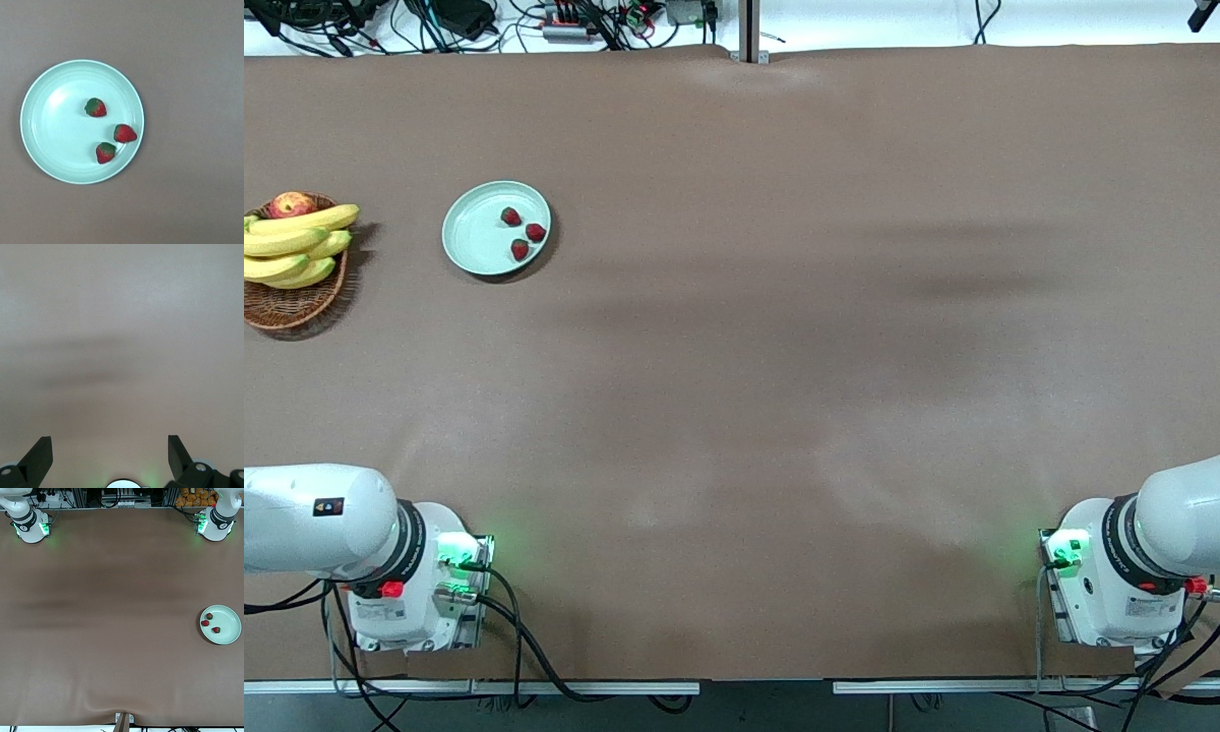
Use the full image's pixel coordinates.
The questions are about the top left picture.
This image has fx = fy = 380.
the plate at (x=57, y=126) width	0.200 m
